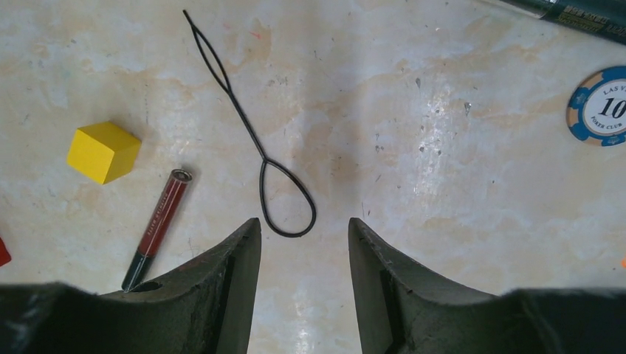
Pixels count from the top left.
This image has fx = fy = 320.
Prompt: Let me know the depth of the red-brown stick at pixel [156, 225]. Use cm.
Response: 21.0 centimetres.

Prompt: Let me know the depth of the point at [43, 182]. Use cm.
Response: 22.2 centimetres.

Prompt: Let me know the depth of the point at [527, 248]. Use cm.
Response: 19.4 centimetres.

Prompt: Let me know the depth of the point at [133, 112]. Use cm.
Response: 19.6 centimetres.

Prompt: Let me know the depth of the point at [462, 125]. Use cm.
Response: 17.5 centimetres.

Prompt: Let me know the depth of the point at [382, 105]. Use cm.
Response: 17.7 centimetres.

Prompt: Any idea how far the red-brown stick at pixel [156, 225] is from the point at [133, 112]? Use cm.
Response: 7.4 centimetres.

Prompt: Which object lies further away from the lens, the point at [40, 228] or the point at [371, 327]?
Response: The point at [40, 228].

